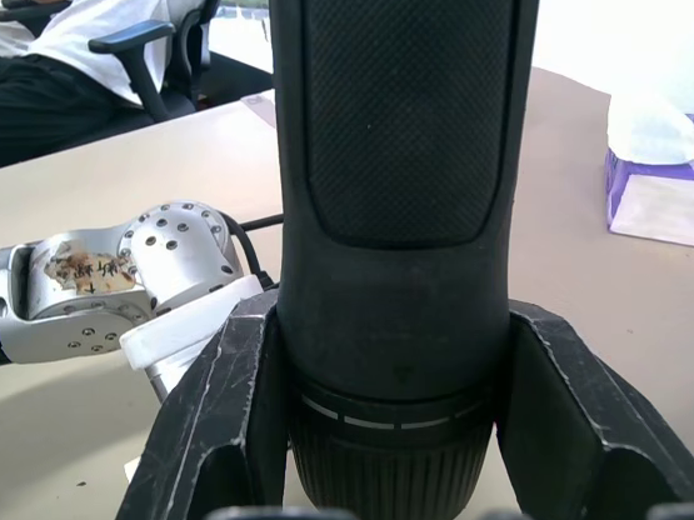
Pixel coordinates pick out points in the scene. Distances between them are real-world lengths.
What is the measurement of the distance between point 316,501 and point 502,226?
0.206 ft

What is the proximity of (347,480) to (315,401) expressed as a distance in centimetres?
1.6

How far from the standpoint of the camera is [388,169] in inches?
2.38

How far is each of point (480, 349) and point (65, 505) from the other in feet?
0.915

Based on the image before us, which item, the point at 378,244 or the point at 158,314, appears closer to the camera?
the point at 378,244

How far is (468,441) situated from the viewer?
0.080 meters

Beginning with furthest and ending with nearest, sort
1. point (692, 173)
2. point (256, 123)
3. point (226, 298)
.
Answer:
point (256, 123), point (692, 173), point (226, 298)

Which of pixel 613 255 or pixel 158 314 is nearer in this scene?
pixel 158 314

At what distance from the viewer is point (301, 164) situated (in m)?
0.062

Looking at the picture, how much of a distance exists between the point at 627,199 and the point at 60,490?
434 mm

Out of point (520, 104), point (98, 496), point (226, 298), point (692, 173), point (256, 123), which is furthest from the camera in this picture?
point (256, 123)

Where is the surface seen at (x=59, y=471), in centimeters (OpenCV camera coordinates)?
(-16.1, 11.9, 27.4)

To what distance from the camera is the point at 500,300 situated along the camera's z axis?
73 mm

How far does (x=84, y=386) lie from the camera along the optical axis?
0.317m

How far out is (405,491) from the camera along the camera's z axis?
8.2cm

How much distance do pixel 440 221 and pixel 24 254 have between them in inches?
10.26

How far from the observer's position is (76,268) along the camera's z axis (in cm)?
24.2

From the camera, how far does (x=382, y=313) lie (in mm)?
68

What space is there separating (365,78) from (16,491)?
1.031 feet

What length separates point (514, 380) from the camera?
0.257ft

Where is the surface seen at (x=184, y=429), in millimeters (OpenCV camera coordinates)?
(-20, 21, 60)

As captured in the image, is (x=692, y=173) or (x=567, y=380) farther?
(x=692, y=173)

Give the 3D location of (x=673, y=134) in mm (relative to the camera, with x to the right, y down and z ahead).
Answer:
(279, -107, 408)
